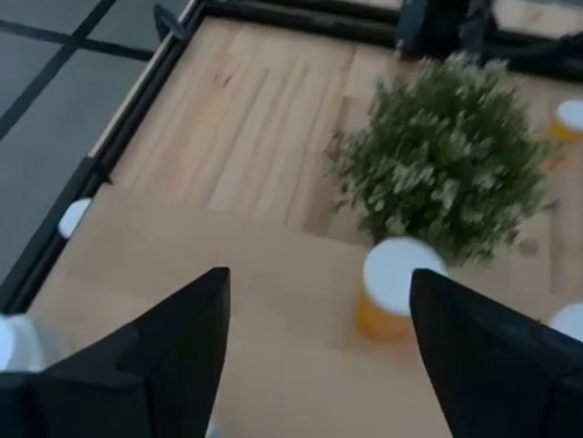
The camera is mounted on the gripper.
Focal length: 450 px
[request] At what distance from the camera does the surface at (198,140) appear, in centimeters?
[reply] about 56.8 centimeters
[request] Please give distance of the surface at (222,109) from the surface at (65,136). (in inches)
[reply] about 52.8 inches
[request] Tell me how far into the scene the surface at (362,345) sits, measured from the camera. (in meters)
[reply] about 0.298 meters
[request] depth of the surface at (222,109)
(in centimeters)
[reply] about 59.9 centimeters
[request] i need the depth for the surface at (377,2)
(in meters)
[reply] about 0.726 meters
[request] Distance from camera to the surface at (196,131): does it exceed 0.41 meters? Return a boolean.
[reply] true
